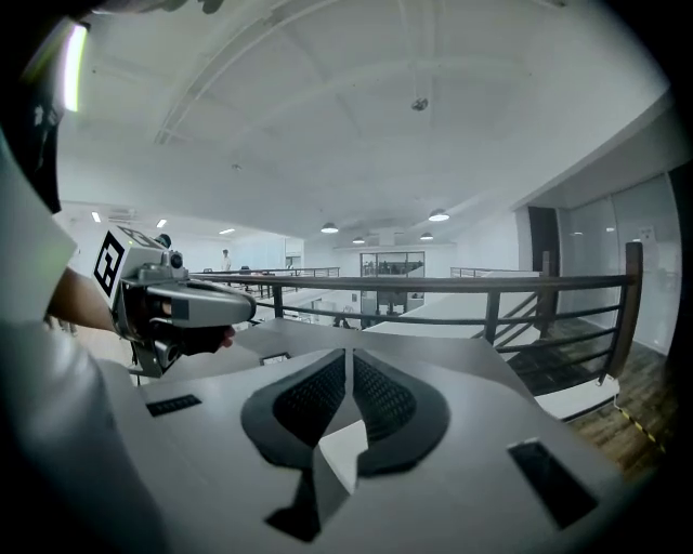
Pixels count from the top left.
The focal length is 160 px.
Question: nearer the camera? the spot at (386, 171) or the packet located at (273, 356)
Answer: I'd say the packet located at (273, 356).

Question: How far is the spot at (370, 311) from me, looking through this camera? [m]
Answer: Around 8.33 m.

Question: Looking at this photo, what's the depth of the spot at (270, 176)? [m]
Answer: Around 3.64 m.

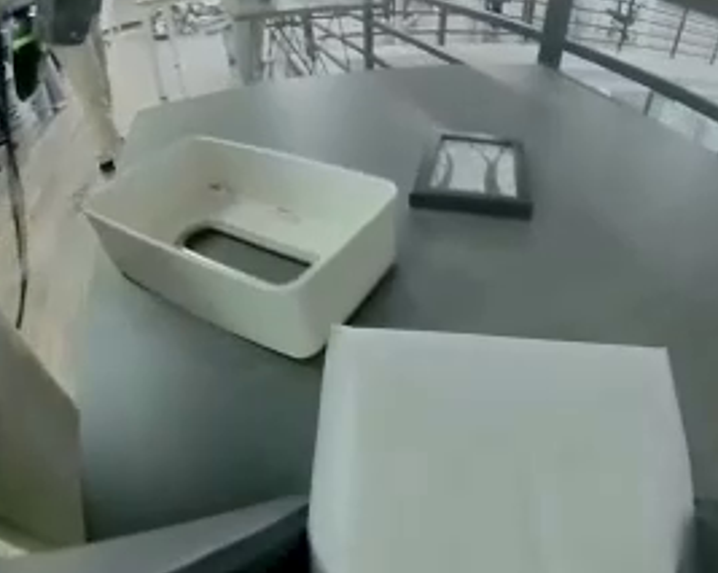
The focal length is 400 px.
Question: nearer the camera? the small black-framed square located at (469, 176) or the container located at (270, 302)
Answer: I'd say the container.

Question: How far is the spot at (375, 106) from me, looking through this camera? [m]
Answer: Around 0.60 m.

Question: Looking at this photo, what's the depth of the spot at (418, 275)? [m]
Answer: Around 0.32 m.

